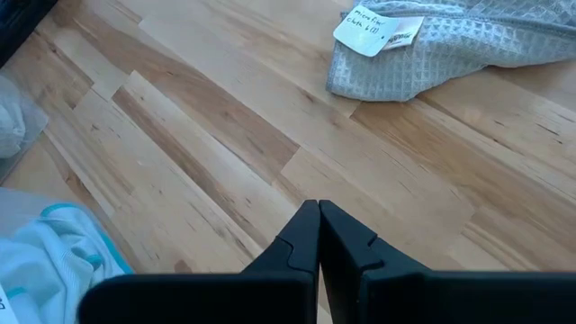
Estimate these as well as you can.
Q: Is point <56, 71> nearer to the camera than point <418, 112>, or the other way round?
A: point <418, 112>
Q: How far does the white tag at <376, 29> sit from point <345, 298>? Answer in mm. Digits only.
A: 223
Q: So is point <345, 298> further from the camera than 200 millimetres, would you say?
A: no
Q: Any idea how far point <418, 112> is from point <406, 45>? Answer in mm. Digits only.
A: 54
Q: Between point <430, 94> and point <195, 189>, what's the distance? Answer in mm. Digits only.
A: 224
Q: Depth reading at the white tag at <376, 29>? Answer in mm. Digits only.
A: 235
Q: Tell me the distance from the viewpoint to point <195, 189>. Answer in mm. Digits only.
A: 278
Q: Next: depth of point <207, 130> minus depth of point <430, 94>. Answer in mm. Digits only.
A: 54
